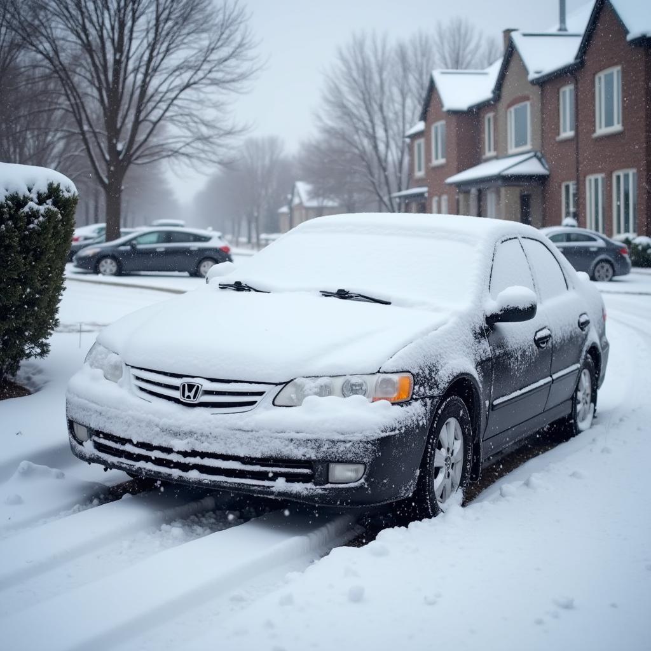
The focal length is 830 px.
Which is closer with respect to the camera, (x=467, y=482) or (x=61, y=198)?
(x=467, y=482)

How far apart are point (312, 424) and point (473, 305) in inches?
56.5

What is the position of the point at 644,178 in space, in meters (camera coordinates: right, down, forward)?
(9.86, -4.55, 25.62)

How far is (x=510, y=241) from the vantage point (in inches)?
218

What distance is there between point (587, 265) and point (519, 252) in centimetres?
1738

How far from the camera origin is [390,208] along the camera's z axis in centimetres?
5000

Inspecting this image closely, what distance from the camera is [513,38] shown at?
113ft

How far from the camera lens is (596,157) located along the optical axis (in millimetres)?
28281

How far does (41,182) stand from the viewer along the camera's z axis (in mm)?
6059

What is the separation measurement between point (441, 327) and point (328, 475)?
1065 millimetres

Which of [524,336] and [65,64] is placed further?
[65,64]

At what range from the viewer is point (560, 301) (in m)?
5.96

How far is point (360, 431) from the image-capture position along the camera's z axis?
12.2 feet

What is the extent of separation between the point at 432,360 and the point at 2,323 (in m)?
3.35

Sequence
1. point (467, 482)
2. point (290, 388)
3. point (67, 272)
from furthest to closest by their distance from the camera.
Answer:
point (67, 272) > point (467, 482) > point (290, 388)

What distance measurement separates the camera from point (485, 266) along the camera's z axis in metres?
5.00

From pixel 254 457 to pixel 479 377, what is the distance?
1403 millimetres

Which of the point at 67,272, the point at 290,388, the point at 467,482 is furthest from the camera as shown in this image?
the point at 67,272

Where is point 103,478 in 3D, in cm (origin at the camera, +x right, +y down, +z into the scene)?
(-133, 92, 497)

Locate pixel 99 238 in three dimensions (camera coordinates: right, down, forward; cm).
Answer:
(-862, -331, 3159)

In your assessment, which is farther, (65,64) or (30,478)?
(65,64)

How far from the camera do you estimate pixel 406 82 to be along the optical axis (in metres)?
50.8

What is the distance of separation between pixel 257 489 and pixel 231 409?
1.29 feet
